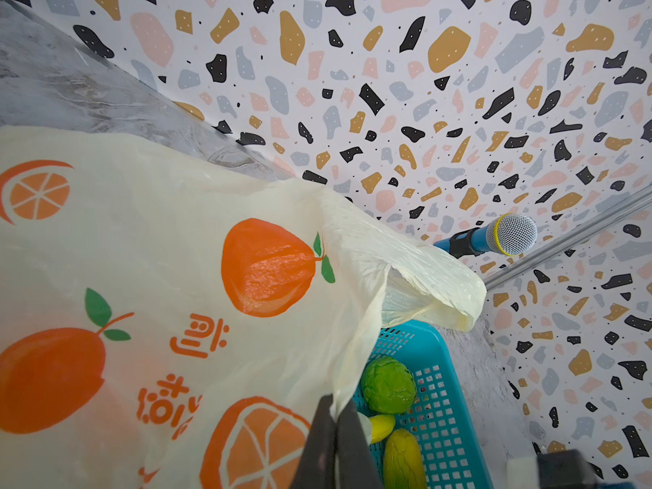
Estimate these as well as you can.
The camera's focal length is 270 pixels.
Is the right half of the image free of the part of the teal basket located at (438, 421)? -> no
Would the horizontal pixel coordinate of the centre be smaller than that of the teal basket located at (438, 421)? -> yes
